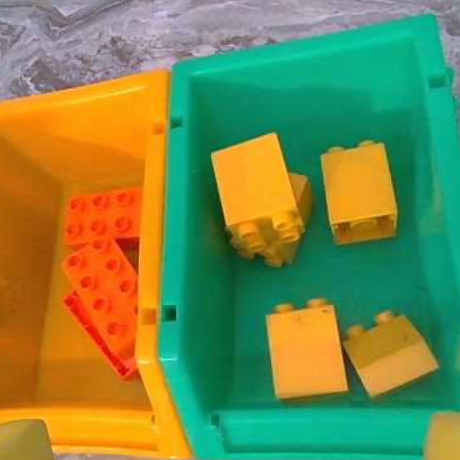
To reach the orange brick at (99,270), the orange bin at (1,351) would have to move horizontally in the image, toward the right.
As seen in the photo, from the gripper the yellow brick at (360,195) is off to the right.
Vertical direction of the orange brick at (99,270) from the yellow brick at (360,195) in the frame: down
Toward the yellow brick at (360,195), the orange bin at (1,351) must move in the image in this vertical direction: up.
